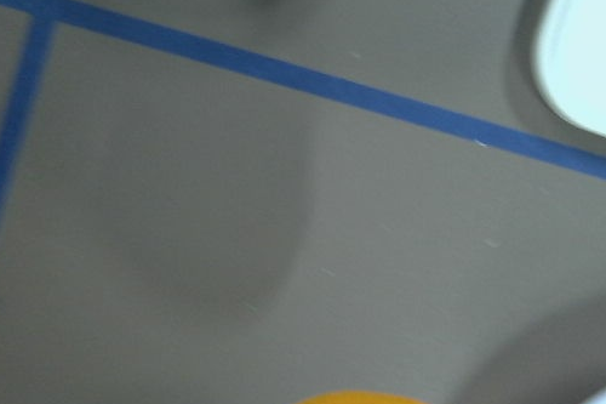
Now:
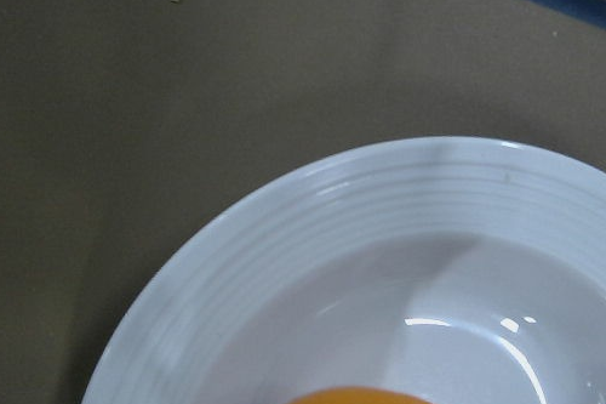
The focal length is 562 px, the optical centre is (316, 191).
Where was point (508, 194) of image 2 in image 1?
out of view
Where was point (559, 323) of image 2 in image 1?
out of view
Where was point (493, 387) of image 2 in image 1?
out of view
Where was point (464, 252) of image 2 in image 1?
out of view
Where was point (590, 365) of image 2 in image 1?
out of view
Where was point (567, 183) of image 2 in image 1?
out of view
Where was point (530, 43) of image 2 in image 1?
out of view
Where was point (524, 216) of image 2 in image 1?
out of view
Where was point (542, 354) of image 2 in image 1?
out of view
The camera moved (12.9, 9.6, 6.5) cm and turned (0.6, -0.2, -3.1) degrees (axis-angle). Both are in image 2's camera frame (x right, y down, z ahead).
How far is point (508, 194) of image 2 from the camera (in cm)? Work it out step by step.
Same point in image 1: out of view, so can't triangulate
Depth by eye ≈ 16.4 cm
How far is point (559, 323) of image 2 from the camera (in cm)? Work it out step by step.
Same point in image 1: out of view, so can't triangulate
Depth by eye ≈ 18.6 cm
